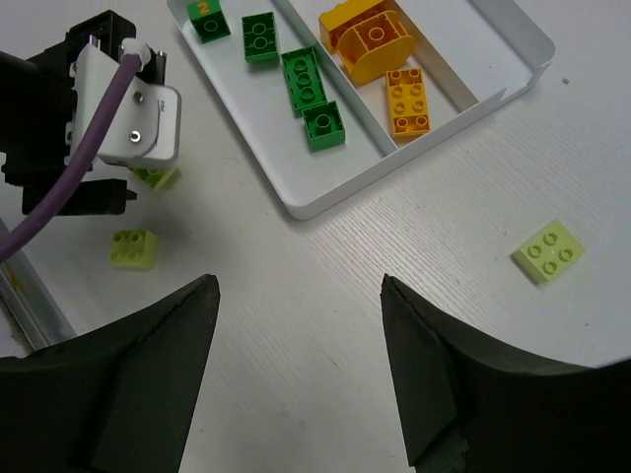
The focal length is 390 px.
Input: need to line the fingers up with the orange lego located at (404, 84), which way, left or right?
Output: Right, as far as I can tell.
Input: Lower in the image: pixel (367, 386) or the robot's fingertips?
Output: In the image, pixel (367, 386) appears lower than the robot's fingertips.
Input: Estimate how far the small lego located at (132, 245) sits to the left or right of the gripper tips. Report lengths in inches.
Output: I'd say 6.0 inches to the left.
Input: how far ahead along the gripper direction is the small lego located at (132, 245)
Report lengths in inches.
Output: Approx. 4.9 inches.
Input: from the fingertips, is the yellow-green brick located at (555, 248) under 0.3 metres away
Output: yes
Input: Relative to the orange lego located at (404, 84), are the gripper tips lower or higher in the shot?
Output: The gripper tips are lower in the shot.
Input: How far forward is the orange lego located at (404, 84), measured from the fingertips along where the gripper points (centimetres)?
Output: 24.9 centimetres from the fingertips.
